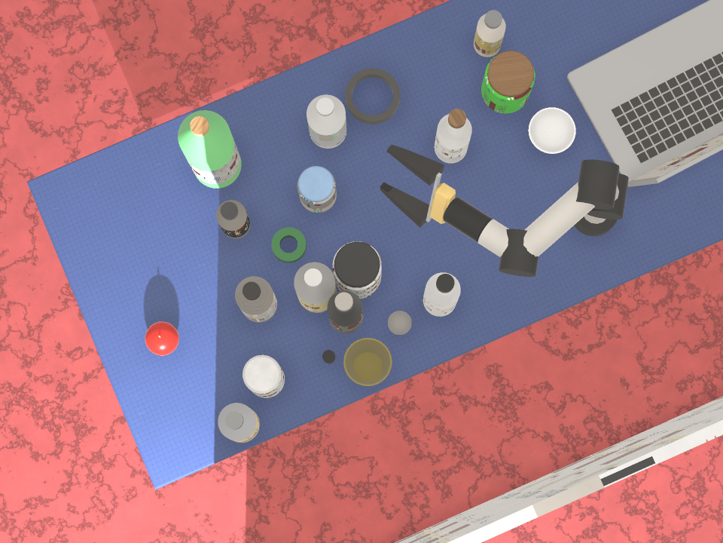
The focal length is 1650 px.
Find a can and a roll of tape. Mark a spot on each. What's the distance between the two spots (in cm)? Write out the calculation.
Can: at (263, 376), depth ≈ 280.5 cm
Roll of tape: at (379, 75), depth ≈ 298.0 cm
Offset across the image ≈ 56.7 cm
Depth offset = 298.0 - 280.5 = 17.5 cm
Total distance = √(offset across the image² + depth offset²) = √(56.7² + 17.5²) = 59.3 cm
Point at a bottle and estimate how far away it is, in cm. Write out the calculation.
Pixel: (441, 294)
Edge pixels: (424, 289), (457, 300)
Apparent size = √((457 - 424)² + (300 - 289)²) = 35 px
Real size ≈ 5.9 cm
Distance = focal length · real size / apparent size = 1650 · 5.9 / 35 = 278.1 cm
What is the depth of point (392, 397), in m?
3.679
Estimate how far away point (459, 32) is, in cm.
301.3
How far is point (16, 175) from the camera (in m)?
3.754
